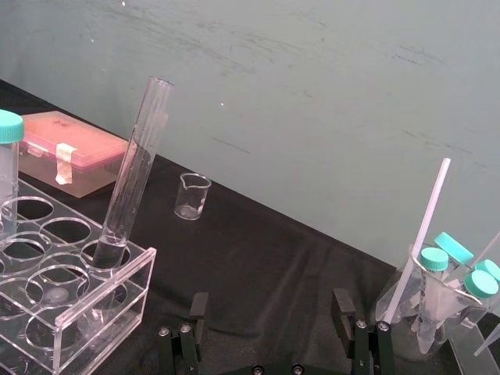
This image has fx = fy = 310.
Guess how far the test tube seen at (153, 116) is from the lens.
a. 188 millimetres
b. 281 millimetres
a
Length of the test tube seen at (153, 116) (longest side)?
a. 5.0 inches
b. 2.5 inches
a
